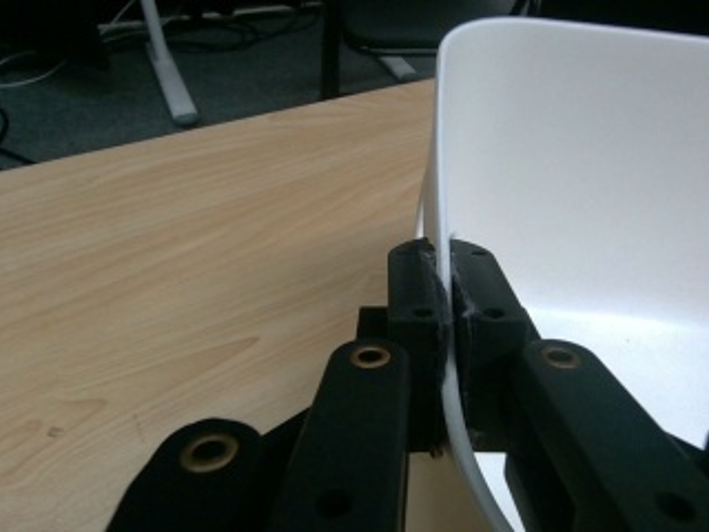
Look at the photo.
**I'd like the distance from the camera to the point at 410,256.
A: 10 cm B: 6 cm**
A

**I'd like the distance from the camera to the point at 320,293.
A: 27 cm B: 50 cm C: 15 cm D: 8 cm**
A

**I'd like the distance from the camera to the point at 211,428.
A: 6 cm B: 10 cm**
A

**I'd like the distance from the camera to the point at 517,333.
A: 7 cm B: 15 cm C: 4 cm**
A

